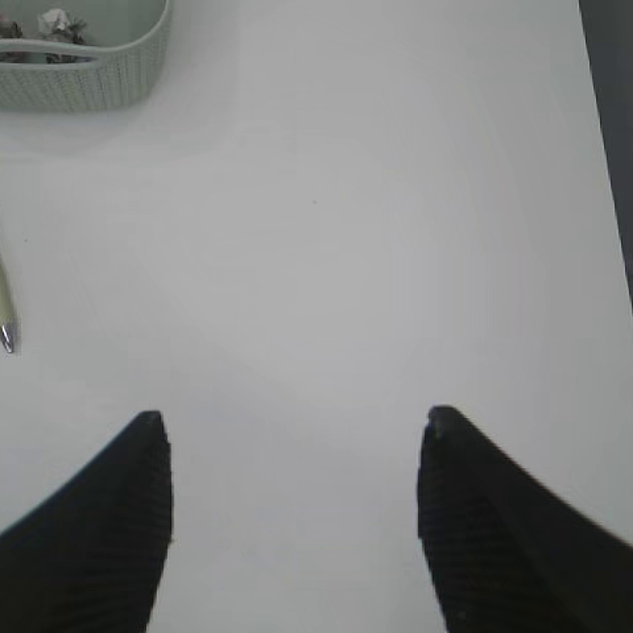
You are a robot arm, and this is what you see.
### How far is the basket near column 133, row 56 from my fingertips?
293 millimetres

